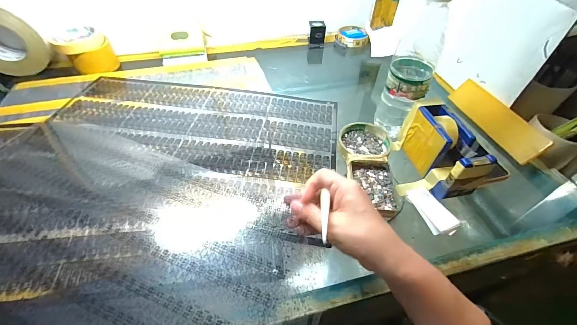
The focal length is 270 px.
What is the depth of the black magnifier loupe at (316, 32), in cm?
68.7
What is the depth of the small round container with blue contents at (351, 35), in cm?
70.4
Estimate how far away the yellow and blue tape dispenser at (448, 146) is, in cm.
38.0
